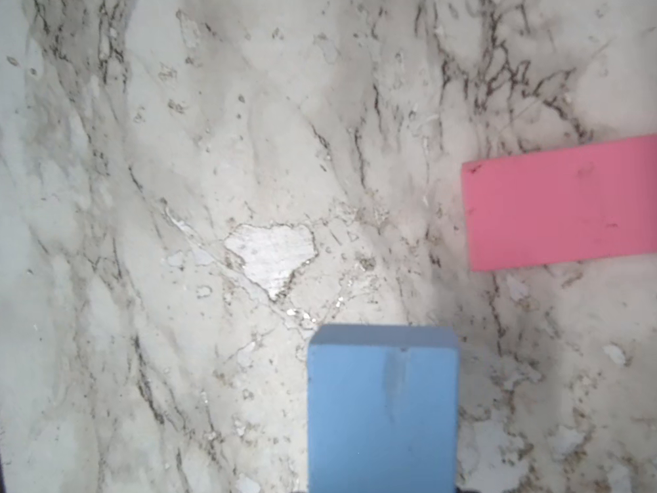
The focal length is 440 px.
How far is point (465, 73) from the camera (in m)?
0.14
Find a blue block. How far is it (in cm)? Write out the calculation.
Pixel: (379, 370)
Edge pixels: (309, 488), (455, 491)
Apparent size = sqrt((455 - 309)^2 + (491 - 488)^2) = 146 px
Physical size: about 2.8 cm
Depth = focal length * physical size / apparent size = 440 * 2.8 / 146 = 8.4 cm
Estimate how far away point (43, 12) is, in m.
0.16
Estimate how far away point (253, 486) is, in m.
0.15
